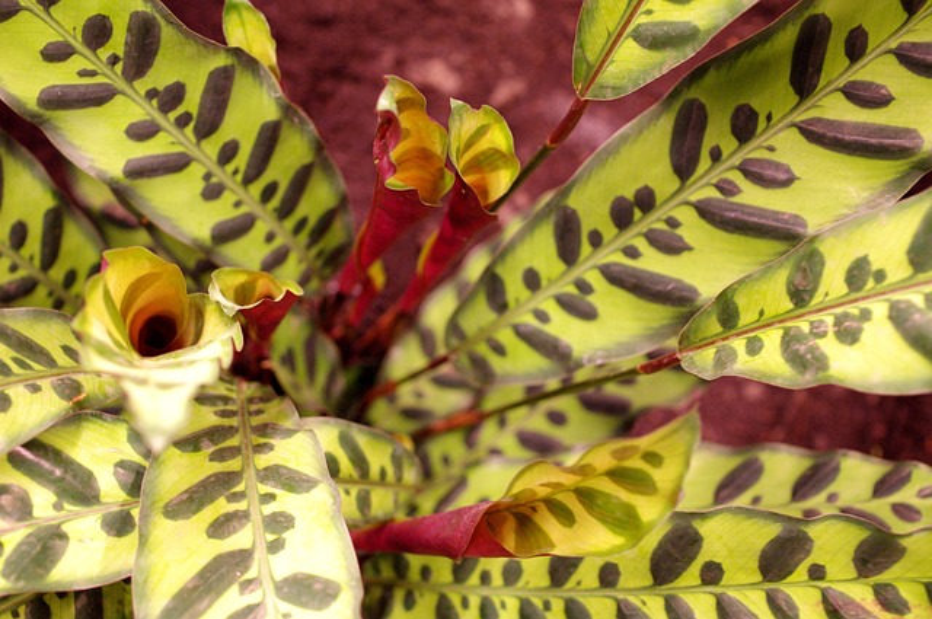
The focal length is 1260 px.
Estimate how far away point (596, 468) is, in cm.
50.6
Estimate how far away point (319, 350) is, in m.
0.73
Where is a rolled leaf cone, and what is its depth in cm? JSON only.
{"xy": [398, 178], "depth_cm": 54.2}
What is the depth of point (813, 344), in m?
0.52
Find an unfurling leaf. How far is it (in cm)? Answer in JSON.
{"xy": [561, 506], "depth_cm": 51.0}
